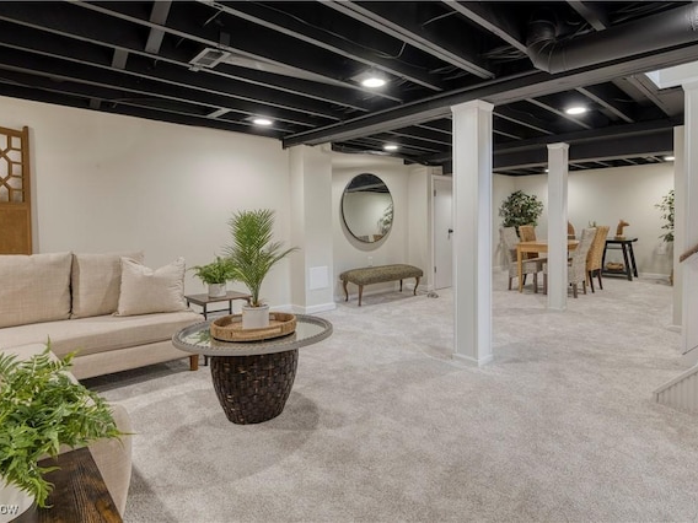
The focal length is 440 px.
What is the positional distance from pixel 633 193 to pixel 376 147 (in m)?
5.69

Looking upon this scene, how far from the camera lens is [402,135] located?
221 inches

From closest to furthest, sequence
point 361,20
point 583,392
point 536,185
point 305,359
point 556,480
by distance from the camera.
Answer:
point 556,480, point 361,20, point 583,392, point 305,359, point 536,185

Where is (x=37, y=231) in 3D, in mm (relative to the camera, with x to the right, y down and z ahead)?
(-2789, -270, 3900)

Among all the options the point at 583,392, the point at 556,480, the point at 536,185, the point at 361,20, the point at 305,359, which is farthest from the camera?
the point at 536,185

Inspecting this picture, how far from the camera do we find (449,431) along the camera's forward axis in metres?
2.47

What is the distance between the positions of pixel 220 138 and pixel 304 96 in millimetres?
1494

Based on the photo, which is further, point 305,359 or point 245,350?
point 305,359

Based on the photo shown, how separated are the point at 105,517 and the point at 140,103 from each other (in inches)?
155

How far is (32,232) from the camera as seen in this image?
12.6 ft

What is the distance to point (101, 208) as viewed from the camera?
4.27 metres

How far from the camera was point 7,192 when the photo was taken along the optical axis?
3.69 m

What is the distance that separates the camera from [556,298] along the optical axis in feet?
18.9

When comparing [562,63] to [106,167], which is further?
[106,167]

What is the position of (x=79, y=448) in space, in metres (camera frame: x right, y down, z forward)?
(-0.71, 0.50, 1.16)

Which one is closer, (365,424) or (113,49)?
(365,424)

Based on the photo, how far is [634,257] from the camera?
8816 millimetres

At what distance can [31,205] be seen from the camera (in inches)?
151

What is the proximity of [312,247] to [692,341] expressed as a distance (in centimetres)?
397

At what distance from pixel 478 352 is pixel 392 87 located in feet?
7.78

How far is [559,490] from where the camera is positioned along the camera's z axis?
192 centimetres

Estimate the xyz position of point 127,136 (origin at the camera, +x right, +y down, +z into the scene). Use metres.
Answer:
(-2.24, -1.26, 4.40)

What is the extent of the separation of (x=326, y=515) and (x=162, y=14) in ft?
8.63
